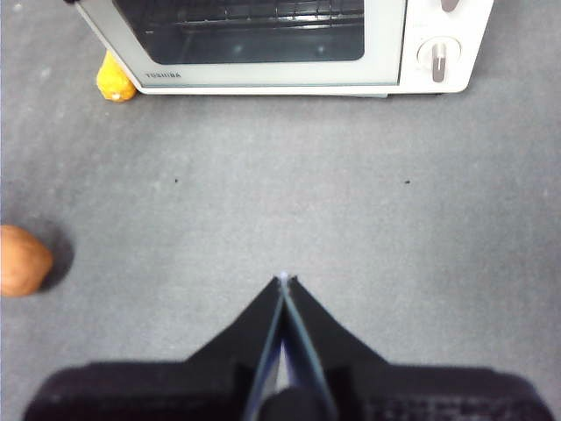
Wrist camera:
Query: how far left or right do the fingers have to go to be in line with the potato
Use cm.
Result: Left 25.4 centimetres
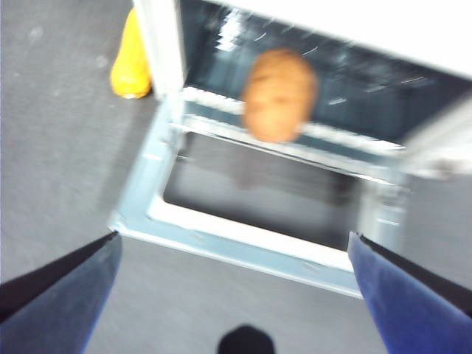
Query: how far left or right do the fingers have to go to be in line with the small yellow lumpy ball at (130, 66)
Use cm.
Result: Left 12.3 centimetres
